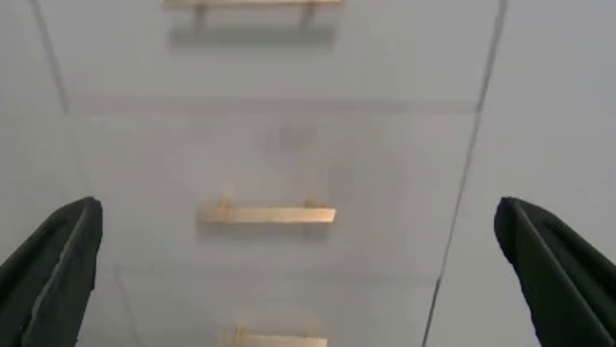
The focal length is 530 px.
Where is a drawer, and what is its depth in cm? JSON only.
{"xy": [392, 45], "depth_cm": 45.2}
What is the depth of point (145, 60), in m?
0.485
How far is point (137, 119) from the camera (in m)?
0.528
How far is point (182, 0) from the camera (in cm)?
44.3
